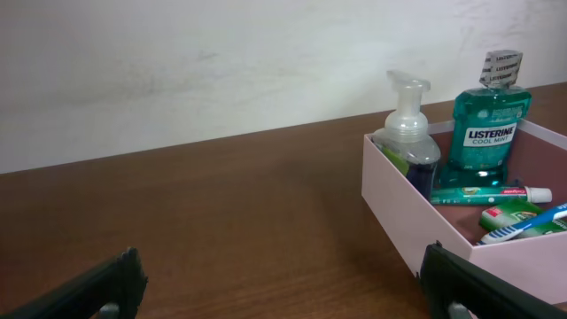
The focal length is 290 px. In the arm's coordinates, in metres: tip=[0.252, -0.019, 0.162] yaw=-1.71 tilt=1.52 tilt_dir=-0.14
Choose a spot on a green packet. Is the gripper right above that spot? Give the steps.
Green packet: pixel (516, 211)
Going straight down, the gripper lands: below the image
Error right in the image ~ 0.235 m
Error up in the image ~ 0.171 m
Image right, in the arm's axes = (cos(yaw), sin(yaw)) = (cos(-1.71), sin(-1.71)) = (-0.139, -0.990)
Image up, in the arm's axes = (-sin(yaw), cos(yaw)) = (0.990, -0.139)
Move = error right * image right + error up * image up = 0.235 * (-0.139, -0.990) + 0.171 * (0.990, -0.139) = (0.137, -0.256) m
Target = tip + move = (0.252, -0.019) + (0.137, -0.256) = (0.389, -0.275) m
Distance to move = sqrt(0.137**2 + (-0.256)**2) = 0.290 m
Lined up (within 0.02 m)? 0.290 >= 0.02, so no
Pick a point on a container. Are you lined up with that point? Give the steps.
Container: pixel (526, 261)
Going straight down, the gripper lands: below the image
Error right in the image ~ 0.163 m
Error up in the image ~ 0.074 m
Image right, in the arm's axes = (cos(yaw), sin(yaw)) = (cos(-1.71), sin(-1.71)) = (-0.139, -0.990)
Image up, in the arm's axes = (-sin(yaw), cos(yaw)) = (0.990, -0.139)
Move = error right * image right + error up * image up = 0.163 * (-0.139, -0.990) + 0.074 * (0.990, -0.139) = (0.051, -0.172) m
Target = tip + move = (0.252, -0.019) + (0.051, -0.172) = (0.303, -0.191) m
Distance to move = sqrt(0.051**2 + (-0.172)**2) = 0.179 m
Lined up (within 0.02 m)? 0.179 >= 0.02, so no
